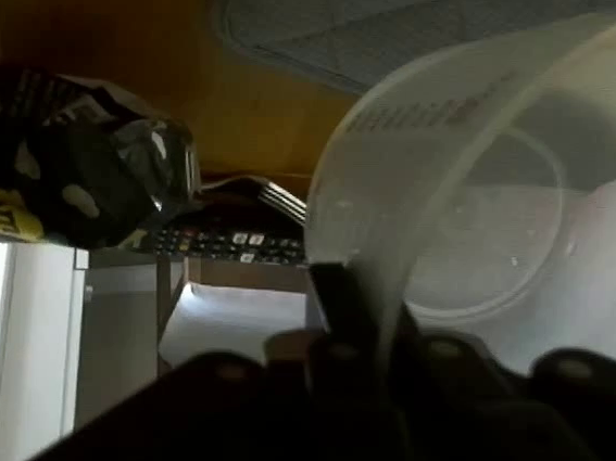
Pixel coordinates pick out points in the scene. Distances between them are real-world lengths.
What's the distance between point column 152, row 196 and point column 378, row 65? 12.2 cm.
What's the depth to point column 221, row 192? 45.9 cm.
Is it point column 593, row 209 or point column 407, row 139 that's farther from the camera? Point column 593, row 209.
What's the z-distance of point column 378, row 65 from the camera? 37.3 cm.
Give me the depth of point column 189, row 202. 37.4 cm.
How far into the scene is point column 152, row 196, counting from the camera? 33.8 cm.
